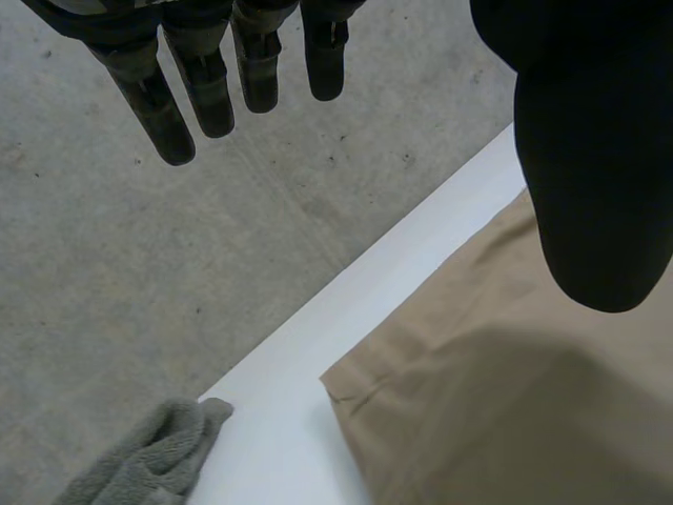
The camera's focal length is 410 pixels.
Input: The spot at column 299, row 403 or the spot at column 317, row 300: which one is nearer the camera?
Output: The spot at column 299, row 403 is the nearer one.
Input: Does the spot at column 474, row 72 or the spot at column 208, row 370 sit farther from the camera?
Output: My answer is the spot at column 474, row 72.
Input: Can you measure the spot at column 39, row 221 to the spot at column 44, row 287? [millimeters]
Output: Approximately 89 mm.
Input: I'd like the distance from the camera to the spot at column 317, row 180. [millimeters]
Output: Close to 659 mm.
Input: So how far is the spot at column 208, row 370 from the spot at column 299, row 403? [millimeters]
Output: About 291 mm.
